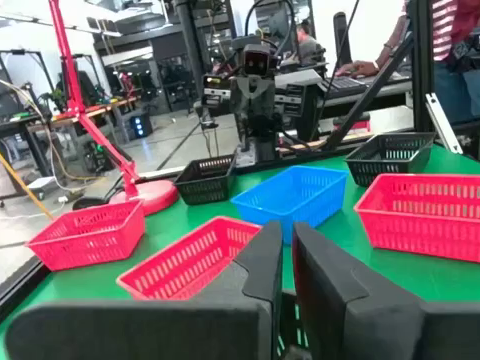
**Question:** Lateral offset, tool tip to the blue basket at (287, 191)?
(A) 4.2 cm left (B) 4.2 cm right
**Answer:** B

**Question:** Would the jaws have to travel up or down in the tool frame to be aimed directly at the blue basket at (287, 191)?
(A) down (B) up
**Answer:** A

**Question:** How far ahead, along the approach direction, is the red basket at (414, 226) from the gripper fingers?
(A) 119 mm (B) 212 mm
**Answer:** B

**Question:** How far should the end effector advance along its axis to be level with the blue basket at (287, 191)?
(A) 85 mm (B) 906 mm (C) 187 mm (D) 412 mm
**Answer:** D

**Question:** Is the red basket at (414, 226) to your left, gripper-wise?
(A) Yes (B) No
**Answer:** B

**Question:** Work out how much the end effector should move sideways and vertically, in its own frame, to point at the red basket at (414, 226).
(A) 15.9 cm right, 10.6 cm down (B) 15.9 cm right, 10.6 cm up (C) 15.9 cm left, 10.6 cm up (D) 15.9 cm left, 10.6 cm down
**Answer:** A

